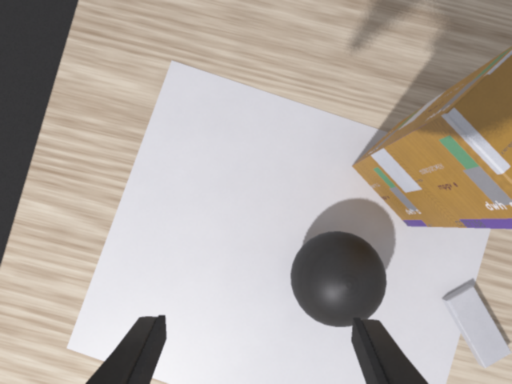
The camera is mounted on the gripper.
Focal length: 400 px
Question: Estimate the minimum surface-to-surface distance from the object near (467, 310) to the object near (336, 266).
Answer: 0.07 metres.

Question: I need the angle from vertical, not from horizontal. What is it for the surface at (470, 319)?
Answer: 90 deg.

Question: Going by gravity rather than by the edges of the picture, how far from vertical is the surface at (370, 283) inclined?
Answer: 65 deg.

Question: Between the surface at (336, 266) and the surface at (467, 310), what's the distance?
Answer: 0.14 metres.

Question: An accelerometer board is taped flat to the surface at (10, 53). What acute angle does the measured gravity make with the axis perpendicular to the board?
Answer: 0 deg.

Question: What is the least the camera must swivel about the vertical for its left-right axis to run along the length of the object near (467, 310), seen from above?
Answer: 61 deg.

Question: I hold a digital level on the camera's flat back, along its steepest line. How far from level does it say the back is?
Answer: 4 deg.

